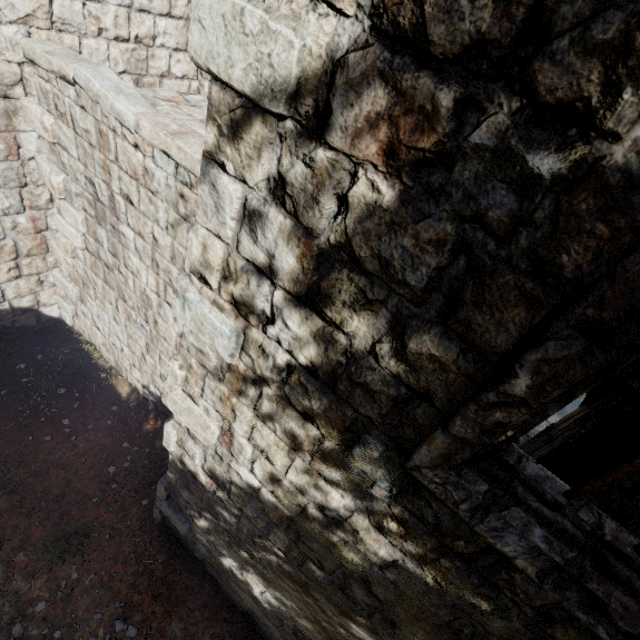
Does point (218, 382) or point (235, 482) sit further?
point (235, 482)

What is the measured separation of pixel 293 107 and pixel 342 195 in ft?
1.40

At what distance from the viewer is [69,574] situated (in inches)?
211

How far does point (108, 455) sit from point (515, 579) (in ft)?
22.9

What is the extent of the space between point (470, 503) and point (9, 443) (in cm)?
784

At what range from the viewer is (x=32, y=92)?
5.46 m

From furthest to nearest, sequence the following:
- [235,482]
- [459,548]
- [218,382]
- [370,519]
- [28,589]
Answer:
1. [28,589]
2. [235,482]
3. [218,382]
4. [370,519]
5. [459,548]

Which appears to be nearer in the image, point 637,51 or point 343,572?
point 637,51

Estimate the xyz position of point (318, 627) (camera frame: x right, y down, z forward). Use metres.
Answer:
(-0.01, 3.36, 3.94)

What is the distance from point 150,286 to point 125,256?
658 millimetres

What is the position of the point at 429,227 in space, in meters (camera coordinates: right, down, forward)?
(0.44, -0.37, 1.43)

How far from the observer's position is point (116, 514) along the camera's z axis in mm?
6041

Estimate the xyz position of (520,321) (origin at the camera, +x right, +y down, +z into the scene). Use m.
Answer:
(0.78, 0.00, 1.39)

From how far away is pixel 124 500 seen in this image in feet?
20.5

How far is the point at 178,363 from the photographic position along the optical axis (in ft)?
10.4

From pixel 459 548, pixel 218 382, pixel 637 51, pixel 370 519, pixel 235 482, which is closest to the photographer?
pixel 637 51

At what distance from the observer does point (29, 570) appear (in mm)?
5272

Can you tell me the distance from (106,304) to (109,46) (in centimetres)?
440

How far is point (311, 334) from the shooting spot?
2083 mm

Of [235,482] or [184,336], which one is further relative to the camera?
[235,482]

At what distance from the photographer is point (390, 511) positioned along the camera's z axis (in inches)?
93.0

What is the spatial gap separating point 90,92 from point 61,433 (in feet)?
19.2

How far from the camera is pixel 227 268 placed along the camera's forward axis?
2.26m
